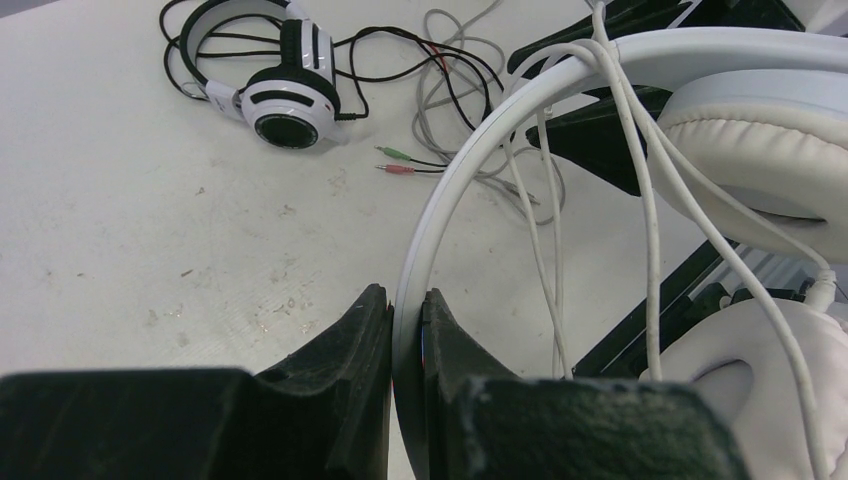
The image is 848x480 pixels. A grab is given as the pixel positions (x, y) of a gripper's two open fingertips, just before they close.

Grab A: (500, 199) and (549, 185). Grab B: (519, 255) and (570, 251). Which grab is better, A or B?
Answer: B

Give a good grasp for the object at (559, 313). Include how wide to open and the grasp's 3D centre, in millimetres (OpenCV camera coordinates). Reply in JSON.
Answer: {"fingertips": [[524, 255], [566, 251]], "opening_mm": 62, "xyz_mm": [160, 10, 559]}

